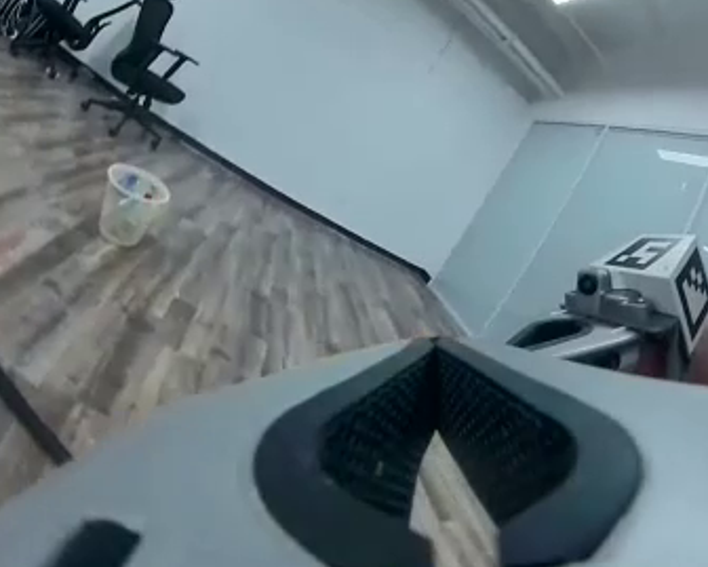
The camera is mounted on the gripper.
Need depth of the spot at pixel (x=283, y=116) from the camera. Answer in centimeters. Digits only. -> 275.7
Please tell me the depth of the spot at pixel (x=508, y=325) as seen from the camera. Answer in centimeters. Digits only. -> 250.8
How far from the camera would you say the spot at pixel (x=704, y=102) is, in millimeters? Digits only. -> 1183
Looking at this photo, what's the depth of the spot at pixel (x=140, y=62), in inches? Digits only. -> 73.0
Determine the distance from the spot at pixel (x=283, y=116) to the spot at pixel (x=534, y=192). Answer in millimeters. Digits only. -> 2524
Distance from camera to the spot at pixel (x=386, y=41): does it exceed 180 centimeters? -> yes
